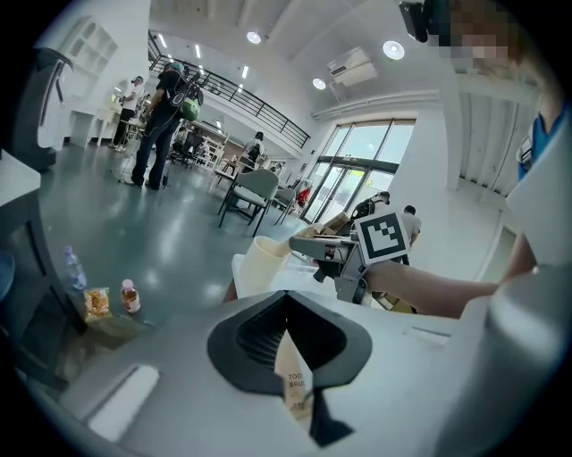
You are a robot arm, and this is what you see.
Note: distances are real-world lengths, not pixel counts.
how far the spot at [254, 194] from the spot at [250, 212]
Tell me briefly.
Around 0.75 m.
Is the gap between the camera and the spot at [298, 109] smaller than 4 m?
No
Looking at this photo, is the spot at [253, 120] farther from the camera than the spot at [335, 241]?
Yes
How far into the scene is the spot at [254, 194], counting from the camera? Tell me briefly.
1.74 m from the camera.
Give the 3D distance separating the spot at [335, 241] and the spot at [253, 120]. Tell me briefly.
Somewhere around 6.26 m.
